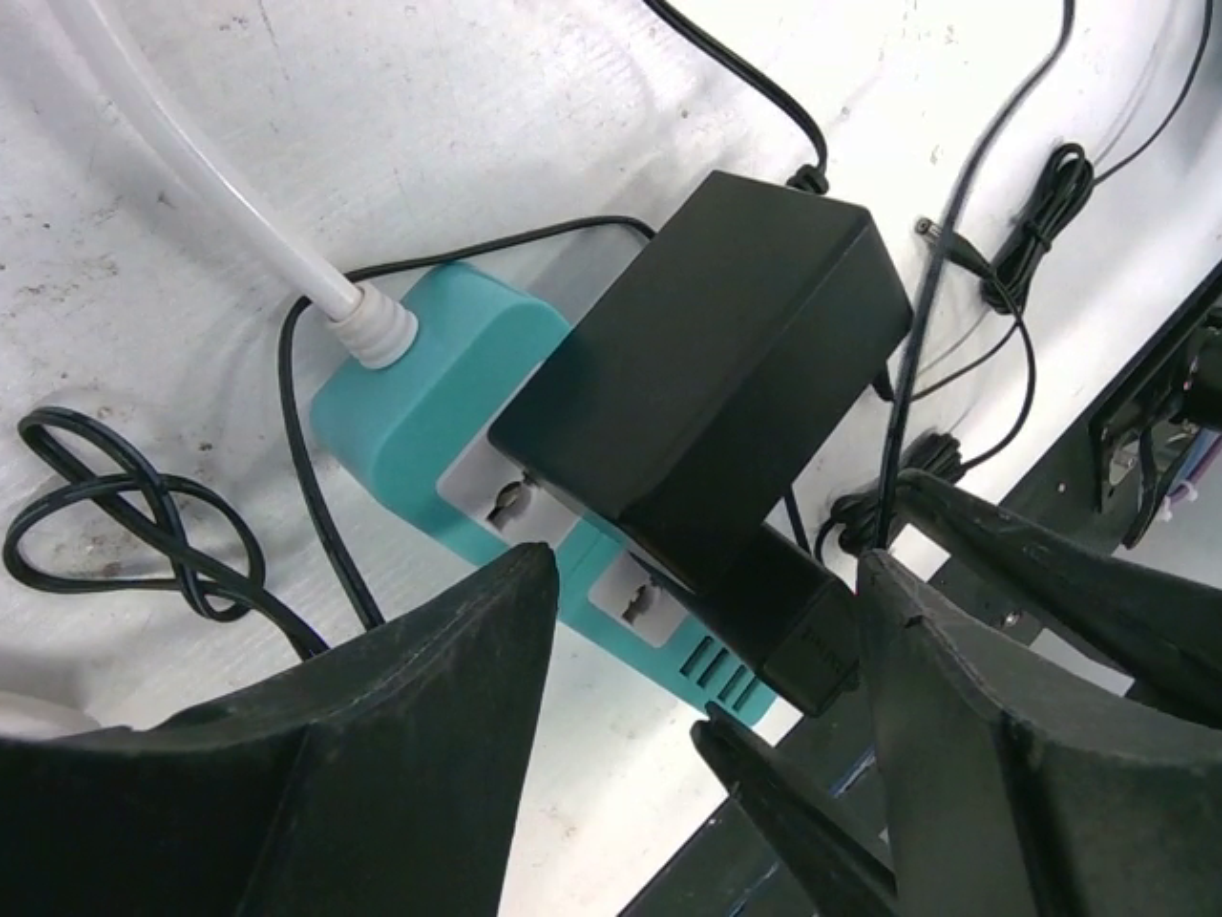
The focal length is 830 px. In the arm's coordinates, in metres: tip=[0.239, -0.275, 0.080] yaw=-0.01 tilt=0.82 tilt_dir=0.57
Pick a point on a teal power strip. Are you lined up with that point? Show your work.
Teal power strip: at (401, 419)
Where the gripper would land if lowered vertically: (704, 562)
Offset right in the image ≈ -0.034 m
Offset up in the image ≈ 0.024 m
Image right, in the arm's axes = (cos(yaw), sin(yaw)) = (cos(-0.01), sin(-0.01)) = (1.000, -0.010)
Image up, in the arm's axes = (-sin(yaw), cos(yaw)) = (0.010, 1.000)
Move = offset right × image right + offset up × image up = -0.034 × (1.000, -0.010) + 0.024 × (0.010, 1.000) = (-0.034, 0.024) m
New position = tip + move = (0.239, -0.275) + (-0.034, 0.024) = (0.205, -0.251) m
Distance to move = √((-0.034)² + 0.024²) = 0.042 m
Lined up (within 0.02 m)? 0.042 ≥ 0.02, so no
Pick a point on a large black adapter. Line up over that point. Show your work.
Large black adapter: at (667, 425)
Where the gripper would land if lowered vertically: (704, 562)
Offset right in the image ≈ -0.004 m
Offset up in the image ≈ 0.027 m
Image right, in the arm's axes = (cos(yaw), sin(yaw)) = (cos(-0.01), sin(-0.01)) = (1.000, -0.010)
Image up, in the arm's axes = (-sin(yaw), cos(yaw)) = (0.010, 1.000)
Move = offset right × image right + offset up × image up = -0.004 × (1.000, -0.010) + 0.027 × (0.010, 1.000) = (-0.004, 0.027) m
New position = tip + move = (0.239, -0.275) + (-0.004, 0.027) = (0.235, -0.248) m
Distance to move = √((-0.004)² + 0.027²) = 0.027 m
Lined up before the move (within 0.02 m)? 0.027 ≥ 0.02, so no
